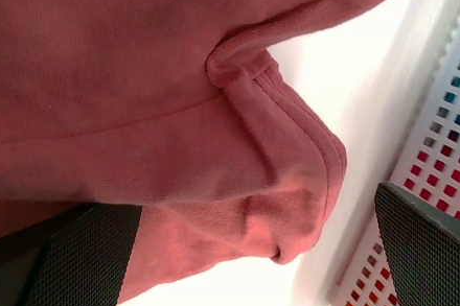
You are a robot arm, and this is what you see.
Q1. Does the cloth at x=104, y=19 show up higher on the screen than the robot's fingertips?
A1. yes

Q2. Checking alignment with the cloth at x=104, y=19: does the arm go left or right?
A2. left

